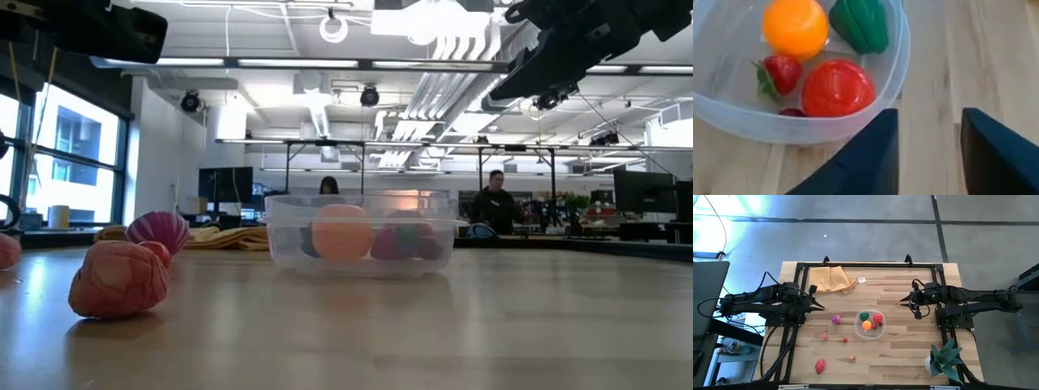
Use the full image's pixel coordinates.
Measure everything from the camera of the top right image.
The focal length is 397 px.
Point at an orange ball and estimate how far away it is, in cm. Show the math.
Position in the image: (794, 23)
Edges: (763, 27), (828, 27)
Apparent span = 828 − 763 = 65 px
Actual span ≈ 5.1 cm
Distance = focal length × actual span / apparent span = 397 × 5.1 / 65 = 31.1 cm
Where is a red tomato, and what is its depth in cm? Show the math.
Position in the image: (838, 86)
Edges: (802, 87), (873, 87)
Apparent span = 873 − 802 = 71 px
Actual span ≈ 5.2 cm
Distance = focal length × actual span / apparent span = 397 × 5.2 / 71 = 29.1 cm
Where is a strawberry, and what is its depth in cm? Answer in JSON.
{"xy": [780, 72], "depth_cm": 30.3}
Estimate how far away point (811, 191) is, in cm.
6.2
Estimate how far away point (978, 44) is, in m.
0.386
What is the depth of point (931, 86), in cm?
34.8
